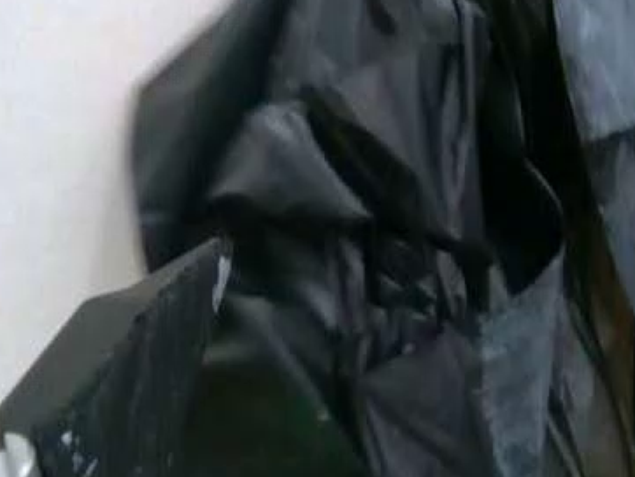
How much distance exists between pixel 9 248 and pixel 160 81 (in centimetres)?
8.3

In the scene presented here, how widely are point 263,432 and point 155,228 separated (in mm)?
90

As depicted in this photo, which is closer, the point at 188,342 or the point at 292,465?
the point at 188,342

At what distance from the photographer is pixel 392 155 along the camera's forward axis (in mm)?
244

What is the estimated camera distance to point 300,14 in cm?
25.4

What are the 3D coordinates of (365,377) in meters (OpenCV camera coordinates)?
(0.023, 0.047, 0.253)

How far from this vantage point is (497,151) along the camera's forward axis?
25.5cm

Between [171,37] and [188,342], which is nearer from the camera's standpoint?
[188,342]

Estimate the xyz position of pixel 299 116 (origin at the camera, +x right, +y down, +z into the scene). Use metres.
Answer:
(-0.007, -0.040, 0.257)

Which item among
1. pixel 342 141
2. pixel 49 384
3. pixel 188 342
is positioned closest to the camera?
pixel 49 384

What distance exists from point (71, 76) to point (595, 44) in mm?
234

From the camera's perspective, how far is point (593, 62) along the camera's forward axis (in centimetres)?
25.1

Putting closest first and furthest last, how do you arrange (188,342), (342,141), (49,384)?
(49,384)
(188,342)
(342,141)

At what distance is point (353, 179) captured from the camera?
0.255 m

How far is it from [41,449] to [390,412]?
18.7cm

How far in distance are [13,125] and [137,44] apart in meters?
0.055

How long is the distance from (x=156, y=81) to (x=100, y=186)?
1.71 inches

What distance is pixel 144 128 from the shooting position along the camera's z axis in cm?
26.0

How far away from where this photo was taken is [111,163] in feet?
0.890

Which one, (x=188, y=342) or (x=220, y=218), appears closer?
(x=188, y=342)

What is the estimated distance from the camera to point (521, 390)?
0.653ft

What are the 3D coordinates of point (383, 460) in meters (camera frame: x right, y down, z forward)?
(0.030, 0.074, 0.248)

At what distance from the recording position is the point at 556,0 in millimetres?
268
